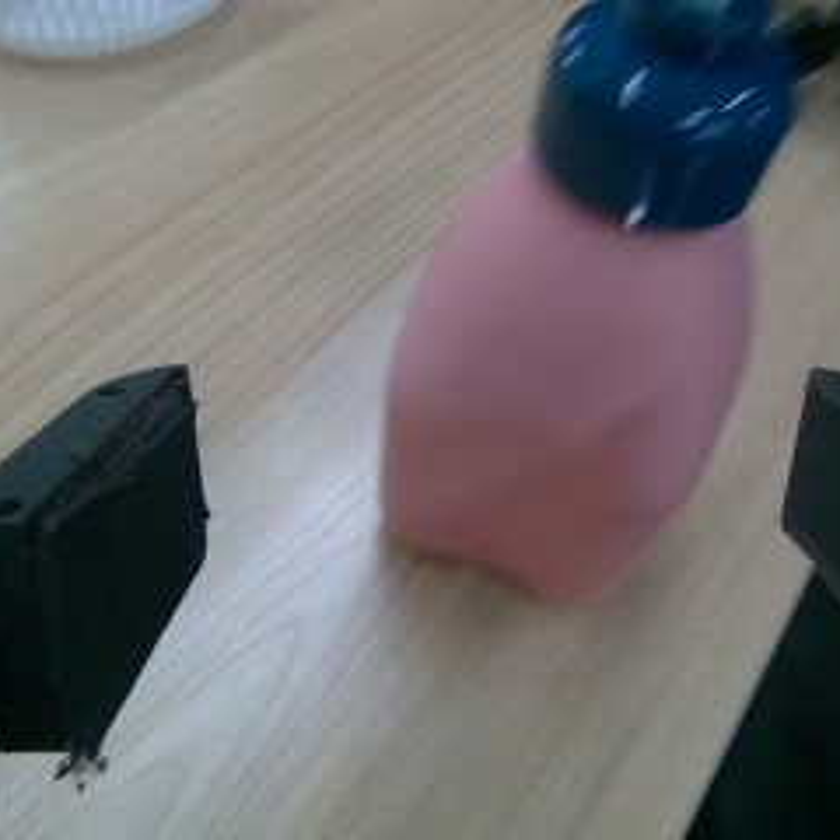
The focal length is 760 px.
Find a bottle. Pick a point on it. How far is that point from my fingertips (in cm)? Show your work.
Where the fingertips would meet: at (515, 433), depth ≈ 11.2 cm
Bottle: at (568, 355), depth ≈ 12.7 cm
Ahead = object depth - fingertip depth = 12.7 - 11.2 = 1.5 cm
Right of the fingertips ≈ 1.0 cm
Down from the fingertips ≈ -1.3 cm
Total distance = √(ahead² + right² + down²) = √(1.5² + 1.0² + (-1.3)²) = 2.2 cm
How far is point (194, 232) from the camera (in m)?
0.259
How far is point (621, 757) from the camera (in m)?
0.179
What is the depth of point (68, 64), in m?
0.303
